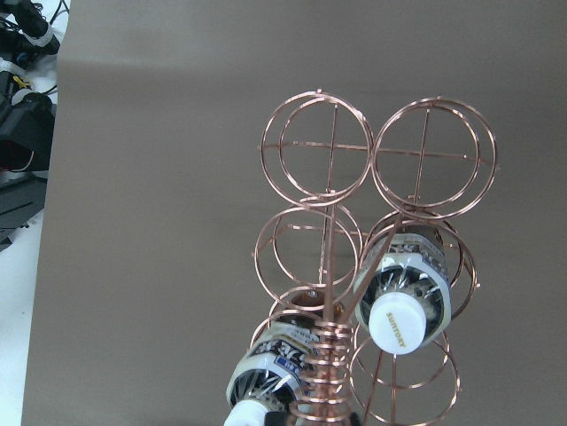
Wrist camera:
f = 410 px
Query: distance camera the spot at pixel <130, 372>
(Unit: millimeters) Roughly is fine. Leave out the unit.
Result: 540
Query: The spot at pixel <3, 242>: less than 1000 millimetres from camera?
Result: Yes
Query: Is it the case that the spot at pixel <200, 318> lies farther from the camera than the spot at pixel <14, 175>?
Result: No
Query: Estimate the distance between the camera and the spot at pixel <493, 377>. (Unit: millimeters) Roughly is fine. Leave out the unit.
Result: 501
